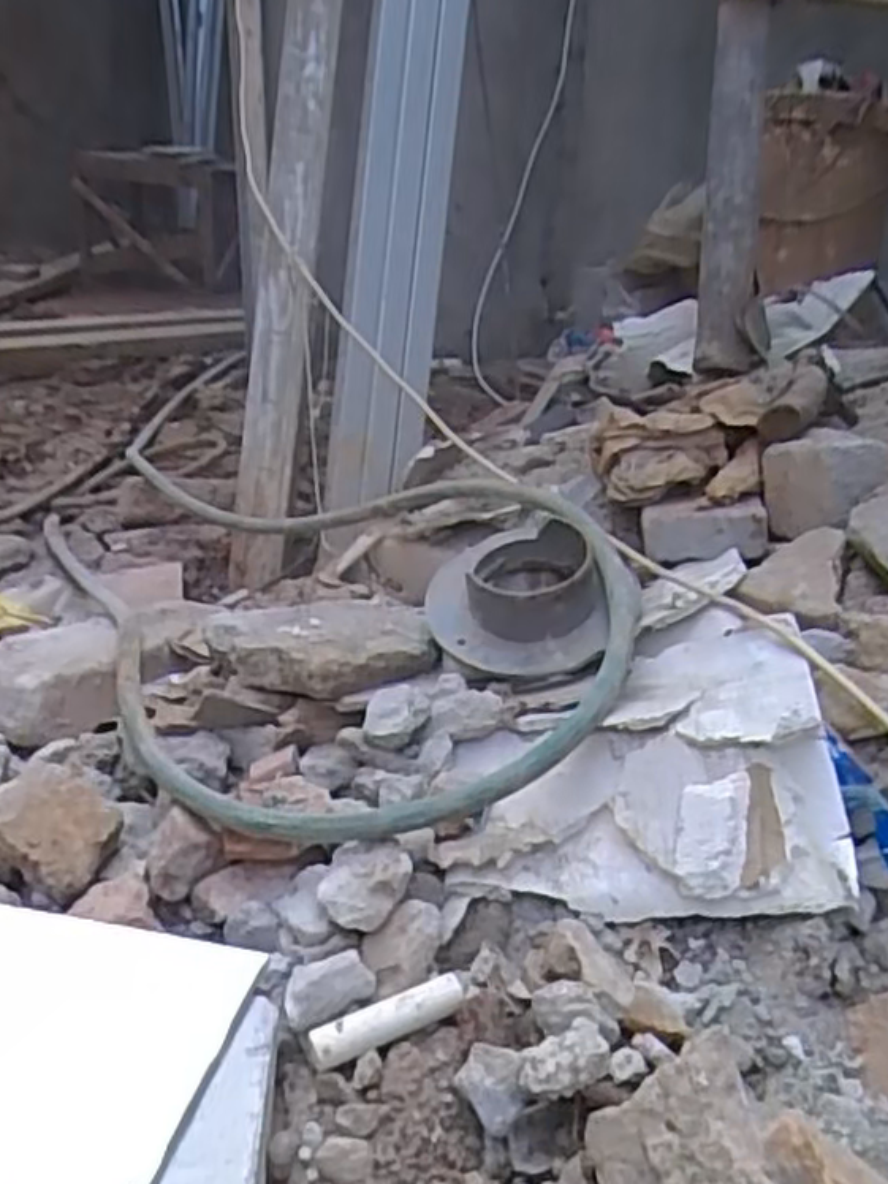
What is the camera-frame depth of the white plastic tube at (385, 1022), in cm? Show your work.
Edges: (308, 1056), (465, 987)
True size across the view: about 10.0 cm
Apparent size = sqrt((465 - 308)^2 + (1056 - 987)^2) = 171 px
Focal length: about 1030 px
Distance = focal length * true size / apparent size = 1030 * 10.0 / 171 = 60.2 cm
